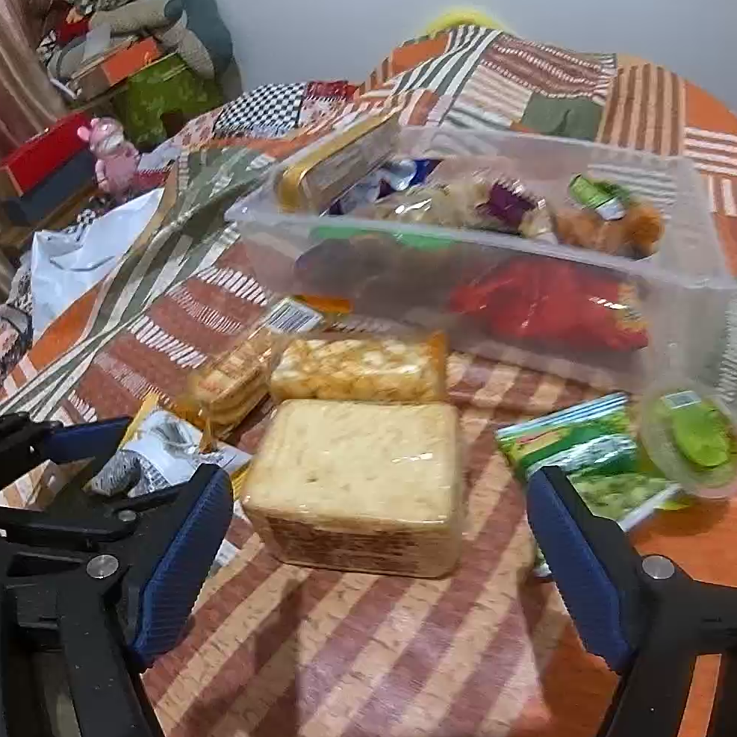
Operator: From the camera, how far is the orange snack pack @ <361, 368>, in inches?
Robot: 7.3
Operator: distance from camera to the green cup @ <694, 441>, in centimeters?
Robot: 14.7
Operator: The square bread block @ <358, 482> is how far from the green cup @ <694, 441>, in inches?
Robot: 5.1
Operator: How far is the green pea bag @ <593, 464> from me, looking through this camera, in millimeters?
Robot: 161
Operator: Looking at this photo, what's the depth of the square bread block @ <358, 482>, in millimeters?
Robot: 152
